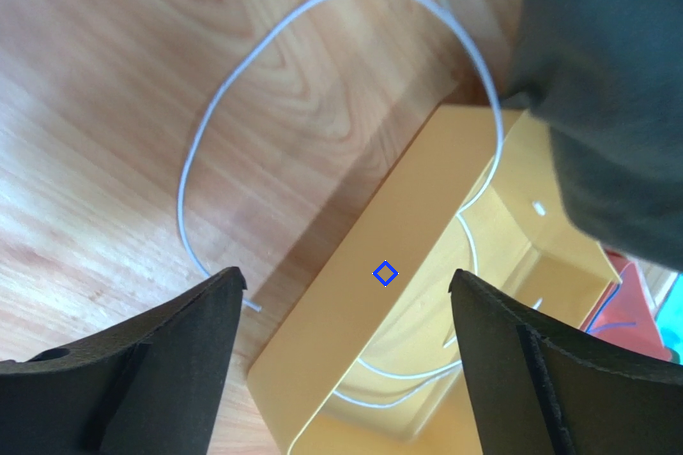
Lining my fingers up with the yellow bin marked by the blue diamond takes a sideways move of 2 cm right.
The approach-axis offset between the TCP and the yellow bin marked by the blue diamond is 3 cm.
